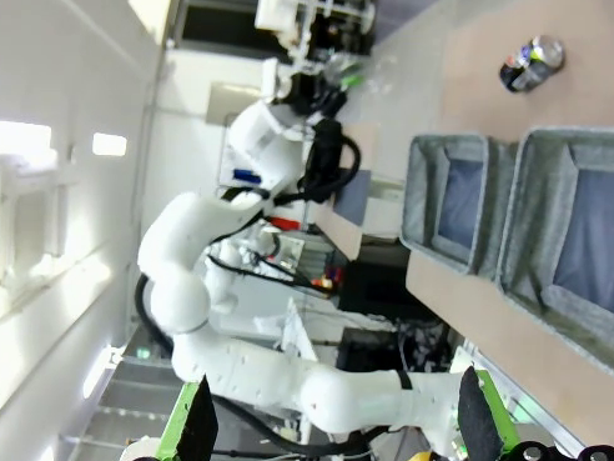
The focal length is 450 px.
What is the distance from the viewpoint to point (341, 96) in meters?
0.815

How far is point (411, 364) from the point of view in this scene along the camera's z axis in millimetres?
2830

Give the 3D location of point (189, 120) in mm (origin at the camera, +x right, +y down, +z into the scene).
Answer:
(-1456, -1379, 5497)

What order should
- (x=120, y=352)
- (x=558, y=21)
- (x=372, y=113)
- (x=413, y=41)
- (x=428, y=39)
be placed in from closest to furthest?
1. (x=558, y=21)
2. (x=428, y=39)
3. (x=413, y=41)
4. (x=372, y=113)
5. (x=120, y=352)

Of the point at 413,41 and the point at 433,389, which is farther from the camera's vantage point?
the point at 413,41

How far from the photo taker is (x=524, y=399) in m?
0.746

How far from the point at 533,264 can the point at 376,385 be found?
0.391 meters

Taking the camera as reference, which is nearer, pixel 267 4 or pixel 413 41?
pixel 413 41

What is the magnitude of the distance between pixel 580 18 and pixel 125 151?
187.52 inches

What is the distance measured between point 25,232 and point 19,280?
31.5cm

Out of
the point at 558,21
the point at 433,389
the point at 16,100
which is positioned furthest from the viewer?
the point at 16,100

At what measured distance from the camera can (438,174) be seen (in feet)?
2.963

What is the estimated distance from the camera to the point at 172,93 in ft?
17.711

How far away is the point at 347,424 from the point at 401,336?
2270 mm

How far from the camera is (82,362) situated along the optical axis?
151.49 inches

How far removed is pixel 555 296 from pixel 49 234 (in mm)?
3312

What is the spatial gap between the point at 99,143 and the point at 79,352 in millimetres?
1921

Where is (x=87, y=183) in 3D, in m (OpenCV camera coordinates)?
(-1.910, -0.440, 3.707)

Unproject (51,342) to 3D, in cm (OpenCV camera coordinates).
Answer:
(-189.4, 80.5, 297.3)

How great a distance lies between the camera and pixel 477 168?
2.583 feet

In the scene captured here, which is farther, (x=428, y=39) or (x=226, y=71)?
(x=226, y=71)

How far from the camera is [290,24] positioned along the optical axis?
186.85 inches

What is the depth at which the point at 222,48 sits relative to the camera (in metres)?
5.389
